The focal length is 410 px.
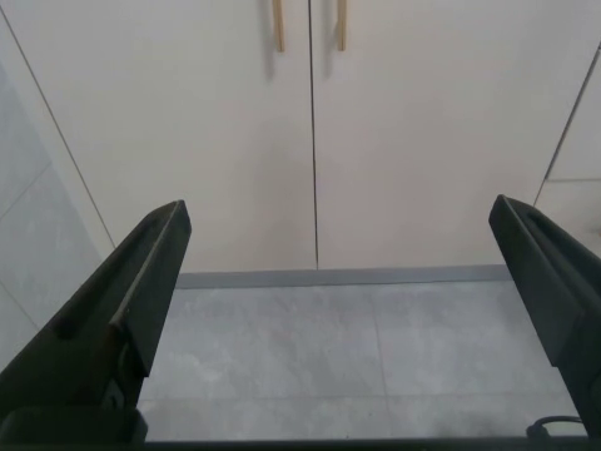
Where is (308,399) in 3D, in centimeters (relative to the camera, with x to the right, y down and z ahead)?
(1.7, 34.6, 80.8)

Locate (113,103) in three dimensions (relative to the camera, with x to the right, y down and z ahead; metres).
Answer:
(-0.288, -0.188, 0.635)

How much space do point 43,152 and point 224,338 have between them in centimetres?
50.8

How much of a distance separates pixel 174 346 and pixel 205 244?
0.250 m

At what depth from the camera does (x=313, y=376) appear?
84.2 centimetres

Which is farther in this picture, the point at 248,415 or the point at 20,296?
the point at 248,415

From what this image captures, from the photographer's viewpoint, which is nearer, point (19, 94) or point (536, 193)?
point (19, 94)

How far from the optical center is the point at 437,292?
0.971 metres

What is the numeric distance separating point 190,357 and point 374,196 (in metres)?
0.521

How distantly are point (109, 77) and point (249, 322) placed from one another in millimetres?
573

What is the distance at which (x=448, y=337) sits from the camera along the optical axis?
2.923 feet

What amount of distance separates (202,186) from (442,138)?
1.404 feet

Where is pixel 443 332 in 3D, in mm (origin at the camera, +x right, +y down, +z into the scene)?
(321, 239, 899)

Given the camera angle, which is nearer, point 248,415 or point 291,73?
point 291,73

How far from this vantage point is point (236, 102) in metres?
0.638

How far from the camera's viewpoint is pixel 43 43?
576 millimetres

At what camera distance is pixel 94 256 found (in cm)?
83.0

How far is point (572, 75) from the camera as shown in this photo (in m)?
0.611

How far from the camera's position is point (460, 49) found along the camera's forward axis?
0.585 m

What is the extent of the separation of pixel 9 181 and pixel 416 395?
2.608ft

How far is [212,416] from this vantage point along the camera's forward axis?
79.0 cm
